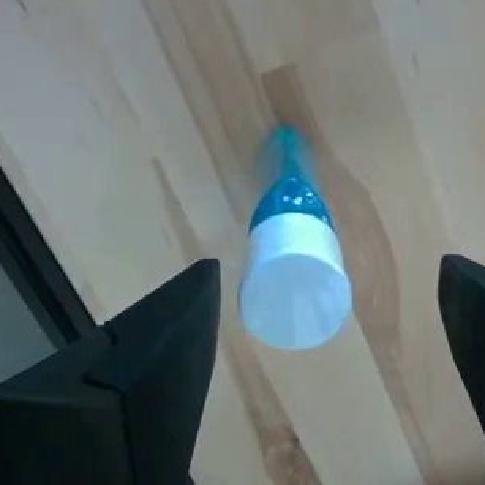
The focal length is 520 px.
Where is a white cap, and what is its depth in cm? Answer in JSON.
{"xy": [296, 285], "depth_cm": 10.1}
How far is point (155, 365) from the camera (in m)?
0.066
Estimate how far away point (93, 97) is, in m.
0.177
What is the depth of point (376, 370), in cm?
21.7
